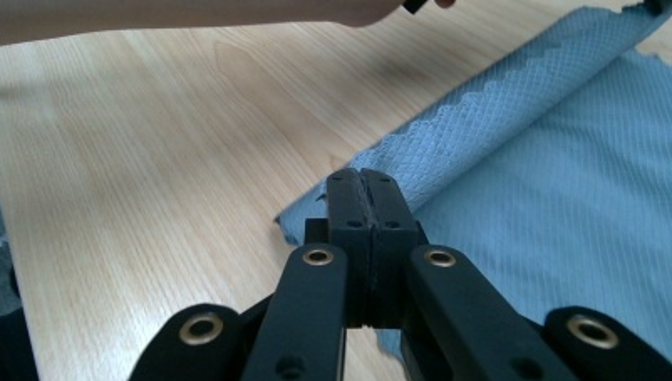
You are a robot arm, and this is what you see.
**Which has the larger distance to the camera, the spot at pixel column 545, row 7 or the spot at pixel column 537, row 247?**
The spot at pixel column 545, row 7

**Which has the larger distance to the camera, the spot at pixel column 173, row 331 or the spot at pixel column 176, row 178?**
The spot at pixel column 176, row 178

**Which has the larger distance to the camera, the spot at pixel column 354, row 36 or the spot at pixel column 263, row 284?**
The spot at pixel column 354, row 36

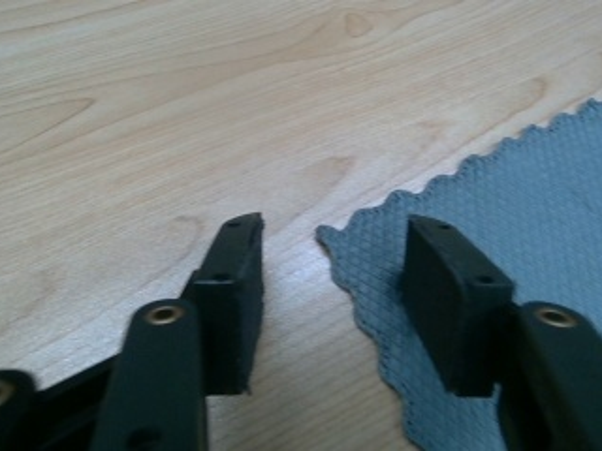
**Which has the larger distance to the camera, the spot at pixel column 586, row 181 or the spot at pixel column 251, row 416?**
The spot at pixel column 586, row 181

**Which has the larger distance to the camera, the spot at pixel column 439, row 395 or the spot at pixel column 251, row 64?**
The spot at pixel column 251, row 64

**Which has the larger distance to the camera, the spot at pixel column 81, row 77 or the spot at pixel column 601, row 277?**
The spot at pixel column 81, row 77

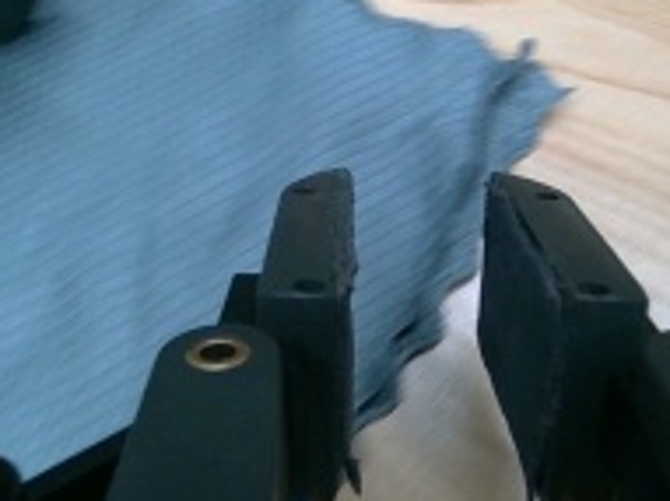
**Which has the larger distance to the camera, the spot at pixel column 380, row 439 or the spot at pixel column 152, row 394?**
The spot at pixel column 380, row 439

**Which has the larger distance to the camera, the spot at pixel column 22, row 264 or the spot at pixel column 429, row 439?**
The spot at pixel column 22, row 264

**Which has the larger distance to the camera, the spot at pixel column 668, row 85 or the spot at pixel column 12, row 436?**
The spot at pixel column 668, row 85

